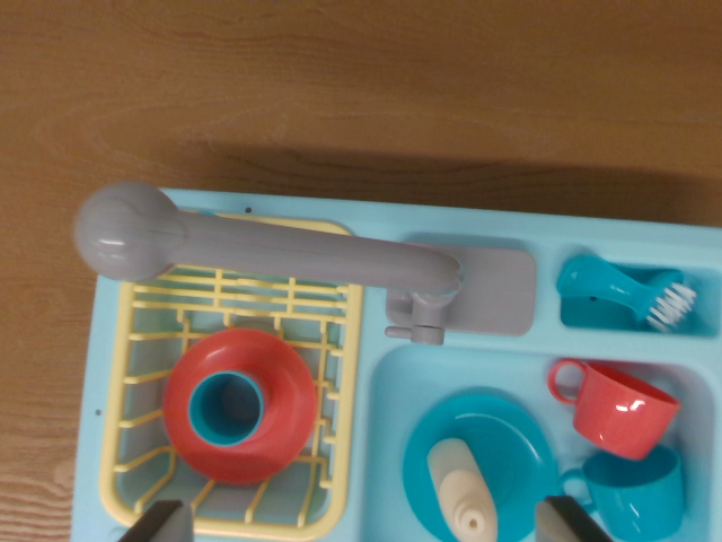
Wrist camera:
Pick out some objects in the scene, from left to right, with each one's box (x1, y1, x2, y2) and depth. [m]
light blue toy sink: [72, 191, 722, 542]; 0.463 m
gray toy faucet: [74, 182, 535, 344]; 0.212 m
yellow dish rack: [99, 266, 363, 541]; 0.434 m
red bowl: [162, 329, 318, 484]; 0.444 m
blue cup: [188, 371, 265, 447]; 0.434 m
blue plate: [403, 390, 557, 542]; 0.450 m
white plastic bottle: [428, 438, 498, 542]; 0.351 m
red cup: [547, 359, 680, 461]; 0.412 m
blue scrub brush: [557, 255, 696, 332]; 0.413 m
blue cup: [560, 446, 684, 542]; 0.398 m

